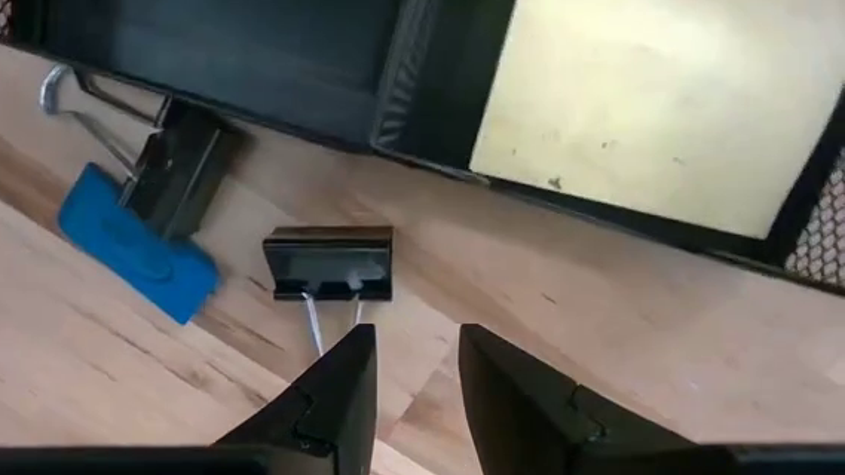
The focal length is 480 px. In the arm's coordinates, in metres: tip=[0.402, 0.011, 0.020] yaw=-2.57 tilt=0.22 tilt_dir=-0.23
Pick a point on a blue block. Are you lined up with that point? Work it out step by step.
Blue block: pixel (137, 264)
Going straight down, the gripper lands at: (429, 307)
Error right in the image ≈ -0.081 m
Error up in the image ≈ 0.012 m
Image right, in the arm's axes = (cos(yaw), sin(yaw)) = (cos(-2.57), sin(-2.57)) = (-0.841, -0.541)
Image up, in the arm's axes = (-sin(yaw), cos(yaw)) = (0.541, -0.841)
Move = error right · image right + error up · image up = -0.081 · (-0.841, -0.541) + 0.012 · (0.541, -0.841) = (0.075, 0.034) m
New position = tip + move = (0.402, 0.011) + (0.075, 0.034) = (0.477, 0.045) m
Length of the move = √(0.075² + 0.034²) = 0.082 m
Lined up (within 0.02 m)? 0.082 ≥ 0.02, so no
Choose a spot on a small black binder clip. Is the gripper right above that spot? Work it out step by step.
Small black binder clip: pixel (327, 266)
Going straight down, the gripper lands at: (429, 307)
Error right in the image ≈ -0.026 m
Error up in the image ≈ 0.013 m
Image right, in the arm's axes = (cos(yaw), sin(yaw)) = (cos(-2.57), sin(-2.57)) = (-0.841, -0.541)
Image up, in the arm's axes = (-sin(yaw), cos(yaw)) = (0.541, -0.841)
Move = error right · image right + error up · image up = -0.026 · (-0.841, -0.541) + 0.013 · (0.541, -0.841) = (0.029, 0.003) m
New position = tip + move = (0.402, 0.011) + (0.029, 0.003) = (0.431, 0.014) m
Length of the move = √(0.029² + 0.003²) = 0.029 m
Lined up (within 0.02 m)? 0.029 ≥ 0.02, so no
